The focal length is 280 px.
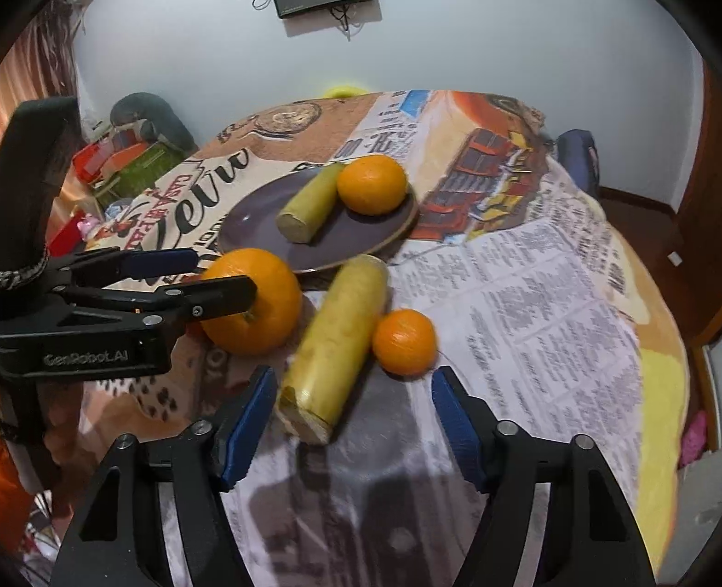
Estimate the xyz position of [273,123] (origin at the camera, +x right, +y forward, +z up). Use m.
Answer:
(-0.162, 0.449, 0.321)

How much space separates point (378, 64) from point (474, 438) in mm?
1326

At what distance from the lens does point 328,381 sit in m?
0.13

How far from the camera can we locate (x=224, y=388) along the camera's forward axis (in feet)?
0.53

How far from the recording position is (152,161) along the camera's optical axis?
1.09 meters

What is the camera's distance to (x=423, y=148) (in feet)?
1.05

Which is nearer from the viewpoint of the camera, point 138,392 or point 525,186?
point 138,392

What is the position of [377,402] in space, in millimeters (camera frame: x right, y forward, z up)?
(10, 149, -60)

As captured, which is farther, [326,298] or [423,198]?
[423,198]

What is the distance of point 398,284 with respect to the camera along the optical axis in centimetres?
20.0

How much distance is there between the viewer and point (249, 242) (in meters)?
0.25

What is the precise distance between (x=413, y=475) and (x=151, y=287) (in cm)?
30.4

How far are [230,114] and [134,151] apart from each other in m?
0.55

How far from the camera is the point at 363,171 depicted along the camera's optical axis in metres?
0.23

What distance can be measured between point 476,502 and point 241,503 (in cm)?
12.1

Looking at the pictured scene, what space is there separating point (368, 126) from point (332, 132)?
0.06 metres

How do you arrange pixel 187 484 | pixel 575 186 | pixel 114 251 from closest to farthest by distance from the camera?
pixel 187 484 < pixel 114 251 < pixel 575 186

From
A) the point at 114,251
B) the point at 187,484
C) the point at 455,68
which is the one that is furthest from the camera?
the point at 455,68

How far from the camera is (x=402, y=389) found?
0.500 ft

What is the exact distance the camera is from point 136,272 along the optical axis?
14.3cm

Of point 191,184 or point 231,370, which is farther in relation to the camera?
point 191,184

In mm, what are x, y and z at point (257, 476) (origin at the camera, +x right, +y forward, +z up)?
(-55, 123, -98)

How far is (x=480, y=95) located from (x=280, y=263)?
50.3cm
